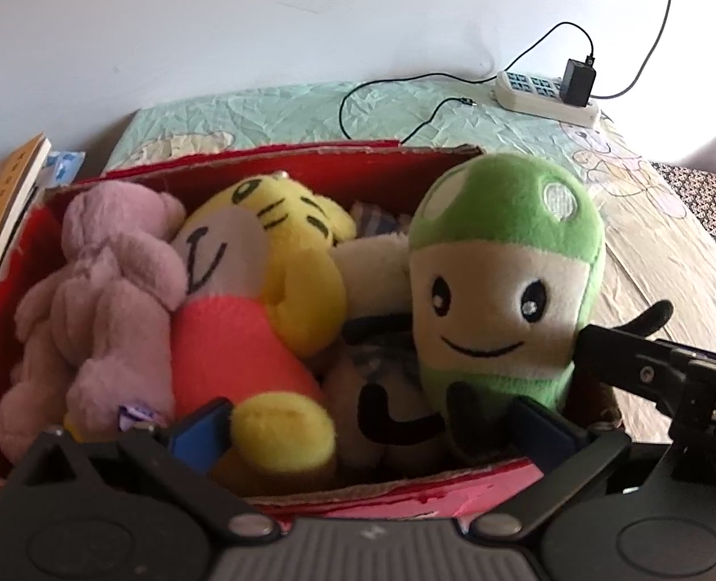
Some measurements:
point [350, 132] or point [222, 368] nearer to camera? point [222, 368]
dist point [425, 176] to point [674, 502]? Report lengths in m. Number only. 0.229
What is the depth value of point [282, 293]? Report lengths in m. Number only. 0.175
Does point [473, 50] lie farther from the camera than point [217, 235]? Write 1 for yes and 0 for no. 1
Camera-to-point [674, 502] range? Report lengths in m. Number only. 0.052
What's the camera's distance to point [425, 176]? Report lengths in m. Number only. 0.253
